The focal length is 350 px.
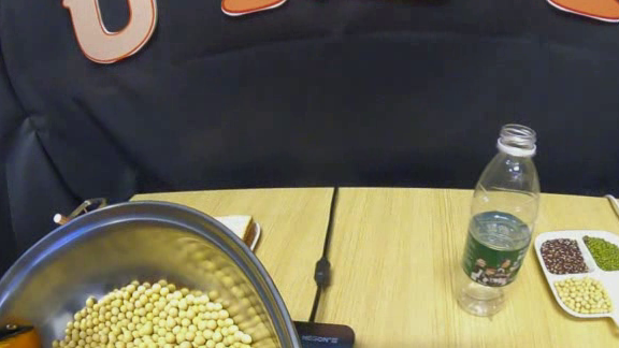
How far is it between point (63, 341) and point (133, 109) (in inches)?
22.14

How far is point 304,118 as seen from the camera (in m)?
0.57

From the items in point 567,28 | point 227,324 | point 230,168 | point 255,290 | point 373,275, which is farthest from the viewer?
point 230,168

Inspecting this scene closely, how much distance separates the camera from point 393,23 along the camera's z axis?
17.65 inches

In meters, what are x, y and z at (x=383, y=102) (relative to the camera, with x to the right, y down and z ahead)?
(0.112, -0.131, 0.525)

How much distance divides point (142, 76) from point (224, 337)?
59.3 centimetres

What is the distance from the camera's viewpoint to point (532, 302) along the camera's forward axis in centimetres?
21.2

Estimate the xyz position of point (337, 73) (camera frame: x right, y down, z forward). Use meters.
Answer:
(0.041, -0.182, 0.521)

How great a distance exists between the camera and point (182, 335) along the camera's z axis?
178 millimetres

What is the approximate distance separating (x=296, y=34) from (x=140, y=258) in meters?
0.43

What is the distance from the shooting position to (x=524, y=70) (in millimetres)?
428

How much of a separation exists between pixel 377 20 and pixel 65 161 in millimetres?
777

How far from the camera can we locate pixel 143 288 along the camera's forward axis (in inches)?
8.32

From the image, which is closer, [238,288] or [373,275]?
[238,288]

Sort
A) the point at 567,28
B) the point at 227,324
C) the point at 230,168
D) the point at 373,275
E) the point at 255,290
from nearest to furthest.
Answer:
1. the point at 255,290
2. the point at 227,324
3. the point at 373,275
4. the point at 567,28
5. the point at 230,168

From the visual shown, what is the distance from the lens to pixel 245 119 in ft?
1.96

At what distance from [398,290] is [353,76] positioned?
0.39 m

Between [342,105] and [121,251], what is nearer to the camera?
[121,251]

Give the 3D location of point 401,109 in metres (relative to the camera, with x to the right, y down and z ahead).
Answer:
(0.140, -0.120, 0.521)

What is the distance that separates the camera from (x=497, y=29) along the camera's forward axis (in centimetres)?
40.8

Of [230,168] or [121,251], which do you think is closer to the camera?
[121,251]

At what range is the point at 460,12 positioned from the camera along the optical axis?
40.8cm

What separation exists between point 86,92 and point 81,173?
230mm
